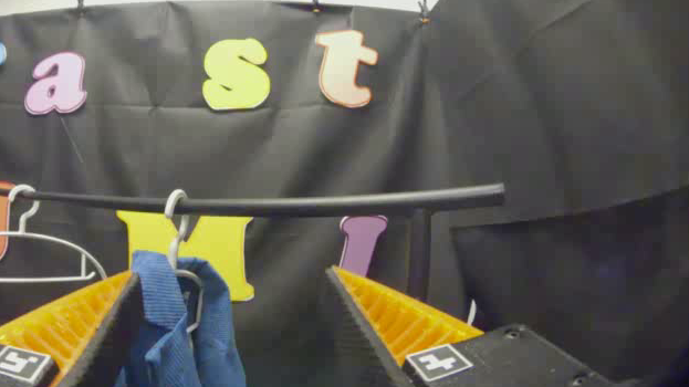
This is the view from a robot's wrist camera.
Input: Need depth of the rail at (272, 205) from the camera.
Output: About 287 millimeters from the camera.
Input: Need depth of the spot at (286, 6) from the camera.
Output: About 928 millimeters from the camera.
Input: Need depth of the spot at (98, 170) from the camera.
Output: About 712 millimeters from the camera.
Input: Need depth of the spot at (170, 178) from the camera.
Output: About 771 millimeters from the camera.
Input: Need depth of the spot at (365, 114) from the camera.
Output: About 939 millimeters from the camera.
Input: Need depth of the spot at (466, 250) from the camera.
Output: About 907 millimeters from the camera.
